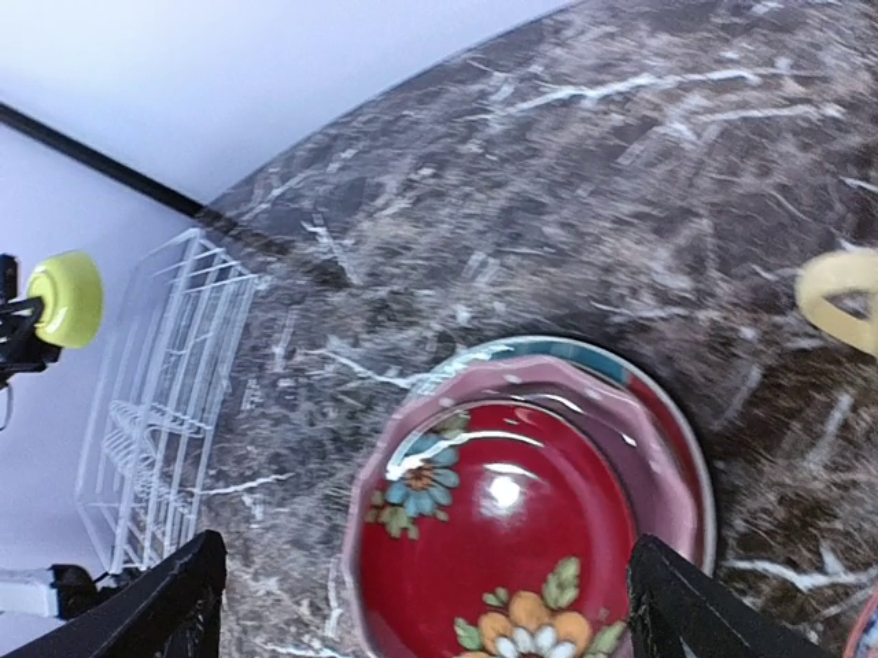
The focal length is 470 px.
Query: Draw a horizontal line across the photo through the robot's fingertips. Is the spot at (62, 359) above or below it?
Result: Above.
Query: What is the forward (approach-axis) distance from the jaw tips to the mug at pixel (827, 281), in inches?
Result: 2.2 in.
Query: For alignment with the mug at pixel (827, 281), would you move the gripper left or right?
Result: Right.
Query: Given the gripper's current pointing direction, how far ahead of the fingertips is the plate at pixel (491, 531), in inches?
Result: 3.5 in.
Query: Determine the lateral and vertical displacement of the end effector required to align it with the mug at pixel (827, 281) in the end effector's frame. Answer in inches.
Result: 5.5 in right and 2.0 in up.
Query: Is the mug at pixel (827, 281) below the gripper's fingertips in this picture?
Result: No.
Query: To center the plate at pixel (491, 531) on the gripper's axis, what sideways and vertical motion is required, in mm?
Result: 31 mm right and 93 mm down.
